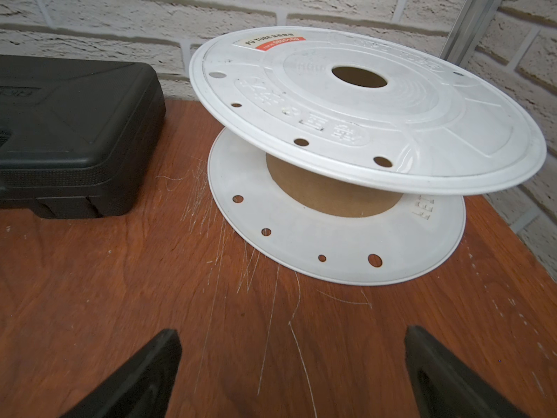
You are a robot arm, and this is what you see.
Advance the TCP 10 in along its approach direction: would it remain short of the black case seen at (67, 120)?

No.

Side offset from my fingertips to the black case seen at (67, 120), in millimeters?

183 mm left, approximately.

